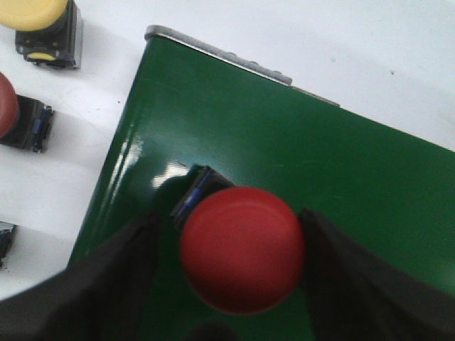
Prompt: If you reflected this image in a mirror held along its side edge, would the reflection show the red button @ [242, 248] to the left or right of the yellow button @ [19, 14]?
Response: Left

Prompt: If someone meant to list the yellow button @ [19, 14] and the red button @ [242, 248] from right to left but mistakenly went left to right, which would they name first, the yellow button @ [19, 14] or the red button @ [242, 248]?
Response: The yellow button

